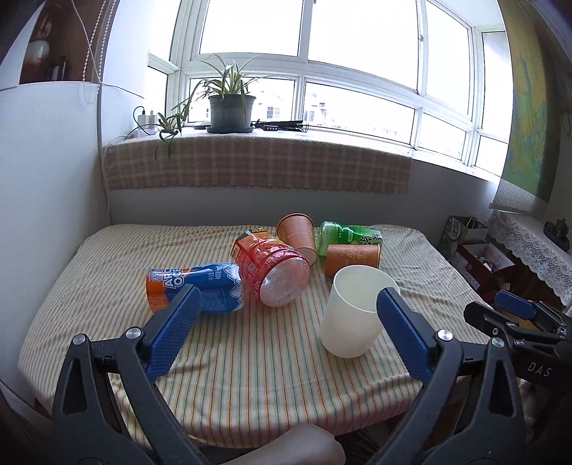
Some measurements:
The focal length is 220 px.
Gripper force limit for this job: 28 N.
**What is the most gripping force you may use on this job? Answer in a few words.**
28 N

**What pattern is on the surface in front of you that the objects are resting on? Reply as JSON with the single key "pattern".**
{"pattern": "striped"}

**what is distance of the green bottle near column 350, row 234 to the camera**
38.1 cm.

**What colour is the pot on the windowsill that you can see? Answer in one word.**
grey

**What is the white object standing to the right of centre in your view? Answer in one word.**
cup

